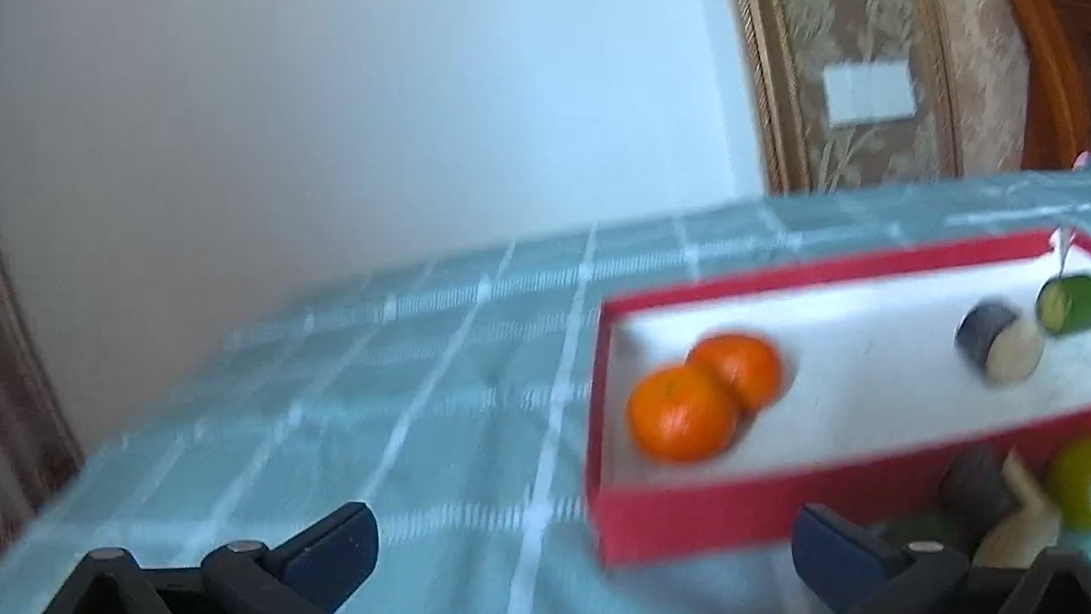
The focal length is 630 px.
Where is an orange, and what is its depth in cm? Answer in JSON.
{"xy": [680, 412], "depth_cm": 23.3}
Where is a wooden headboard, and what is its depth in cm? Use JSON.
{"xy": [1084, 84], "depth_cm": 83.6}
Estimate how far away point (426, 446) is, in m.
0.314
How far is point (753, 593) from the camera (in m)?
0.185
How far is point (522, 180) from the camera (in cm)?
87.6
